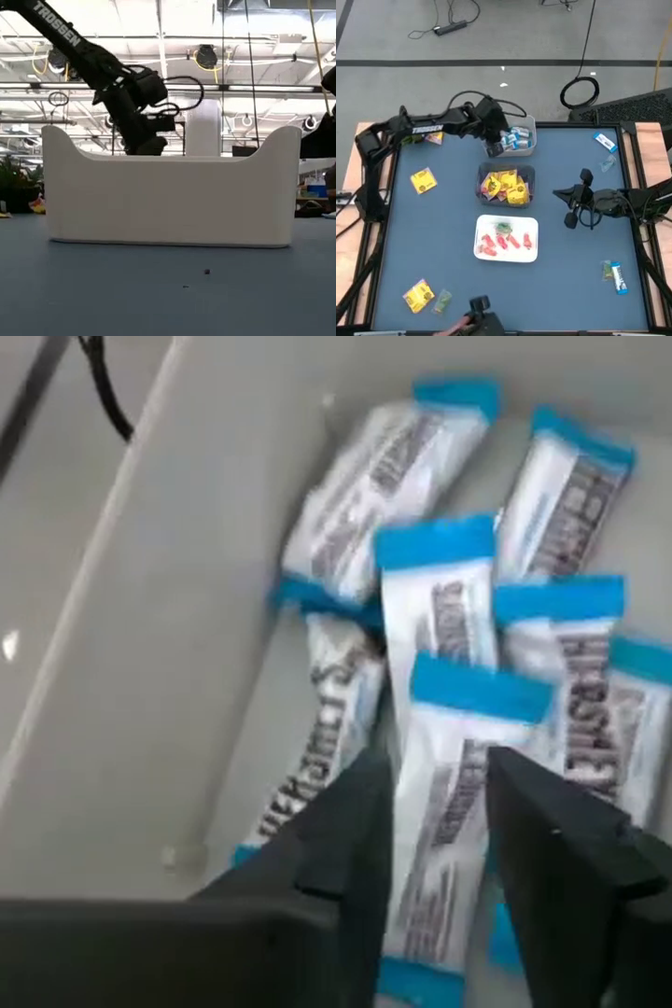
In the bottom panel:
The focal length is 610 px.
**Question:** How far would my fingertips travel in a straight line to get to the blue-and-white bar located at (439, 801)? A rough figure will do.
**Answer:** 1in

